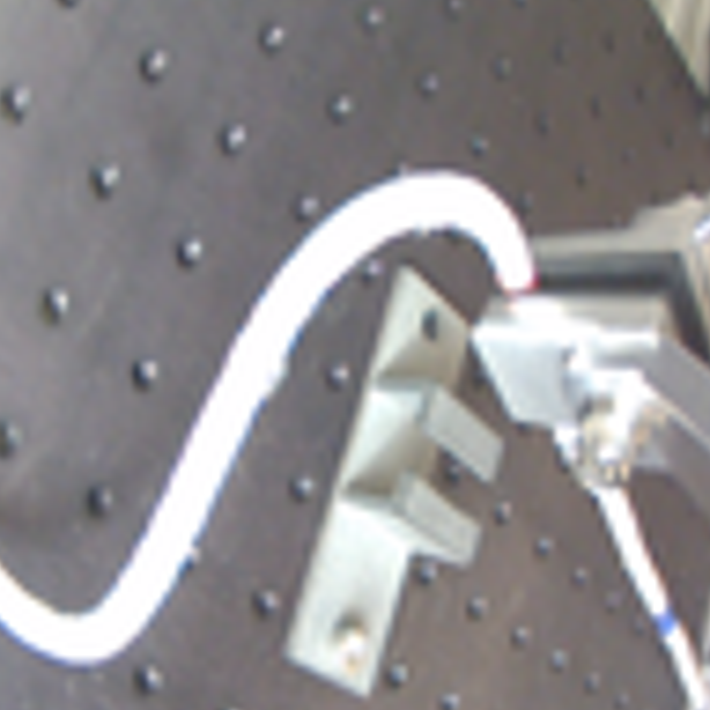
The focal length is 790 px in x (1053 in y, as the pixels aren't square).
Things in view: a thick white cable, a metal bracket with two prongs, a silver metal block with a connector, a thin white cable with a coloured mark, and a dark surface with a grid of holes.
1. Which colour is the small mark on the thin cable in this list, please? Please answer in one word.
Blue
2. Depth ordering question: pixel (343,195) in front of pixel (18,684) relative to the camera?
No
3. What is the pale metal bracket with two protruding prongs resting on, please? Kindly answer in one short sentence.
The bracket is on a dark surface covered with a grid of holes.
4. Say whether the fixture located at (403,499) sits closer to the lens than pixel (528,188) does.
Yes
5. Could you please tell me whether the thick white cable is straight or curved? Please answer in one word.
Curved
